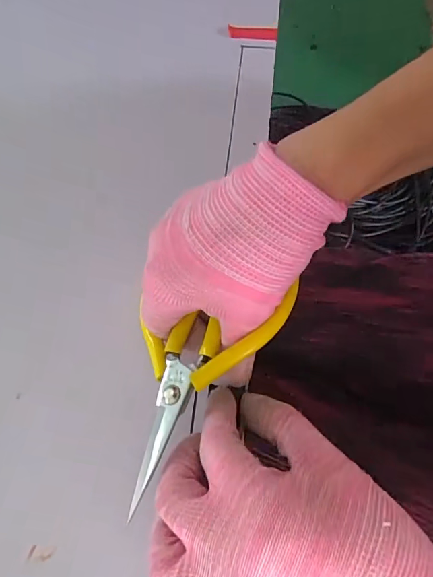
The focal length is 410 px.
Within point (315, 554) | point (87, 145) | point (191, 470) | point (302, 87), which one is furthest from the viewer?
point (302, 87)

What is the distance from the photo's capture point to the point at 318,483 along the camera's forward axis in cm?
19.2

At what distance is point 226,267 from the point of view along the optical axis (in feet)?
0.625

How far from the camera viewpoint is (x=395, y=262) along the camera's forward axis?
0.379 metres

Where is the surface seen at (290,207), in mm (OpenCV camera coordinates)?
(32, -35, 178)

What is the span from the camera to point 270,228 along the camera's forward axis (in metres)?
0.181

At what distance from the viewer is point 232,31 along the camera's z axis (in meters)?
0.369

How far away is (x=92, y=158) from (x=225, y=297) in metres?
0.351

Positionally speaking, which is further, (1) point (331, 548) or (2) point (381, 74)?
(2) point (381, 74)

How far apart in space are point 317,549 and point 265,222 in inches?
5.35

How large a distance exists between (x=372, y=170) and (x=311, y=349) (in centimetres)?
19.6

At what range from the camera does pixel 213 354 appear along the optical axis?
0.739 feet

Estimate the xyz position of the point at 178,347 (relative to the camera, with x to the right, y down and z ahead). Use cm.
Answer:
(-2.1, 3.3, 23.3)

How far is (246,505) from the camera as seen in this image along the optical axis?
0.178m

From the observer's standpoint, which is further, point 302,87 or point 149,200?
point 302,87

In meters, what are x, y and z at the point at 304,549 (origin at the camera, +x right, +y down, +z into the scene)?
(0.035, 0.105, 0.171)

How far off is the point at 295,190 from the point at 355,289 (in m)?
0.202

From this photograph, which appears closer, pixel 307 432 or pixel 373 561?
pixel 373 561

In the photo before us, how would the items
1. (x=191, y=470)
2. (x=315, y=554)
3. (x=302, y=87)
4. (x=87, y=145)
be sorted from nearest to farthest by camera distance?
(x=315, y=554) → (x=191, y=470) → (x=87, y=145) → (x=302, y=87)

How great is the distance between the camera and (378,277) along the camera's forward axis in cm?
36.5

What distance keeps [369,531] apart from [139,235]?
1.338ft

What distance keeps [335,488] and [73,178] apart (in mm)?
424

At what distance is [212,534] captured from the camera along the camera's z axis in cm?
18.2
